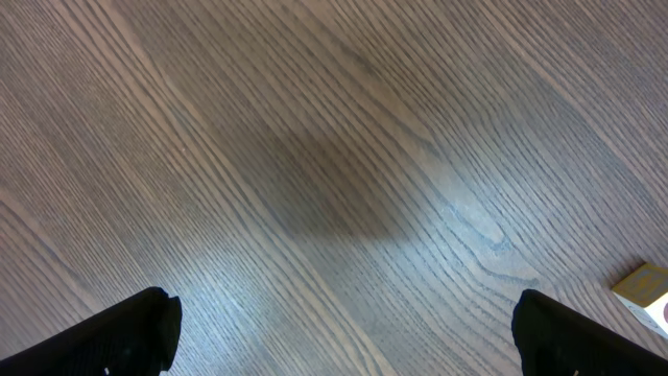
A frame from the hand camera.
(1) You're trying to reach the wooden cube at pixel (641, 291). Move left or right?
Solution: Right, as far as I can tell.
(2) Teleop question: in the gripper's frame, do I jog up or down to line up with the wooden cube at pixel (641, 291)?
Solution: It's down in the gripper's frame.
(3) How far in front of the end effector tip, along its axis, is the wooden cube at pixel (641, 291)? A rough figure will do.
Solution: Close to 0.09 m.
